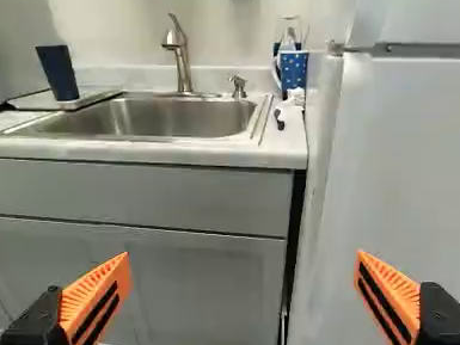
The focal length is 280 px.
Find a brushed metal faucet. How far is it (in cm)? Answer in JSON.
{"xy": [175, 41], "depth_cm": 75.6}
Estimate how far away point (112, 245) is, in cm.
71.2
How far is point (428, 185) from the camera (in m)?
0.38
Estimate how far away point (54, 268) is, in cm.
79.4
